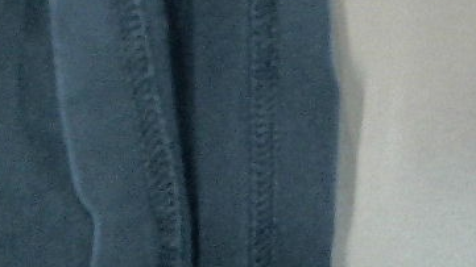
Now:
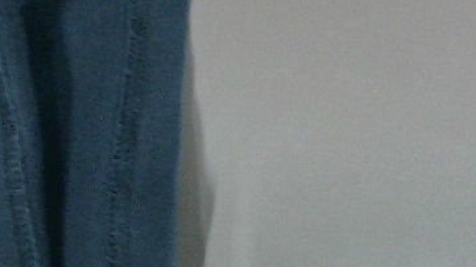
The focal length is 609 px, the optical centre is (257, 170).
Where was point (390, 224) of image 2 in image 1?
out of view
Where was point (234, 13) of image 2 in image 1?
out of view
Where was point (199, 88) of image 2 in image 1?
out of view
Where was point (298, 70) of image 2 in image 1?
out of view
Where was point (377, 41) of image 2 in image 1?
out of view
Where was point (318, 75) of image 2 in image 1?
out of view
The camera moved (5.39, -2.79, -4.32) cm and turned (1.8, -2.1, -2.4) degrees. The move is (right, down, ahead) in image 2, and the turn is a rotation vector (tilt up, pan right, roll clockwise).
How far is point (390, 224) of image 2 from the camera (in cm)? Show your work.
Match in image 1: out of view, so can't triangulate
Depth: about 22.3 cm
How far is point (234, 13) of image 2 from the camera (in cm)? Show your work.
Match in image 1: out of view, so can't triangulate
Depth: about 22.7 cm
